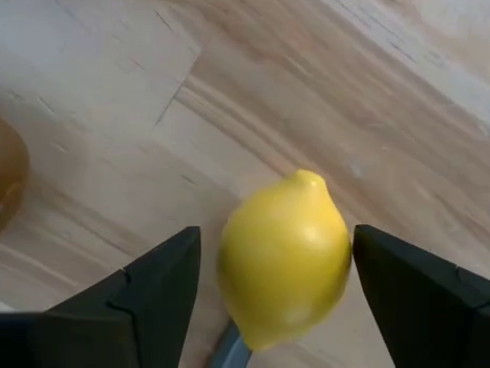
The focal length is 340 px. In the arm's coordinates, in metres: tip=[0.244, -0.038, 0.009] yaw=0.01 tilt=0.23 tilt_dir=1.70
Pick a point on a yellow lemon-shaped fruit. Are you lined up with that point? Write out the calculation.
Yellow lemon-shaped fruit: at (284, 251)
Going straight down, the gripper lands at: (284, 237)
Offset right in the image ≈ -0.001 m
Offset up in the image ≈ 0.001 m
Image right, in the arm's axes = (cos(yaw), sin(yaw)) = (cos(0.01), sin(0.01)) = (1.000, 0.010)
Image up, in the arm's axes = (-sin(yaw), cos(yaw)) = (-0.010, 1.000)
Move = offset right × image right + offset up × image up = -0.001 × (1.000, 0.010) + 0.001 × (-0.010, 1.000) = (-0.001, 0.001) m
Goal = tip + move = (0.244, -0.038) + (-0.001, 0.001) = (0.243, -0.037) m
Distance to move = √((-0.001)² + 0.001²) = 0.001 m
Lined up (within 0.02 m)? 0.001 < 0.02, so yes
